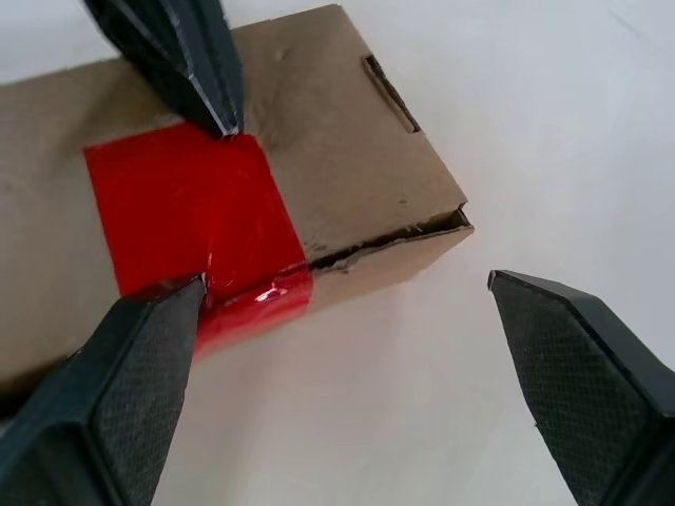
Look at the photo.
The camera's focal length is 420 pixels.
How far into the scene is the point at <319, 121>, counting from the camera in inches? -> 5.0 inches
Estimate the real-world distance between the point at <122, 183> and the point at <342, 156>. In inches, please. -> 2.4 inches
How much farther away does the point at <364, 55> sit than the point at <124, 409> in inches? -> 3.1 inches
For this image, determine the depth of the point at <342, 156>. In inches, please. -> 4.8 inches
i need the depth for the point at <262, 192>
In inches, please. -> 4.6 inches
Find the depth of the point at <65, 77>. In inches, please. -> 4.9 inches
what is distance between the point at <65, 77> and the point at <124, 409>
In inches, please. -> 4.4 inches
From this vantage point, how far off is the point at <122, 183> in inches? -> 4.4 inches
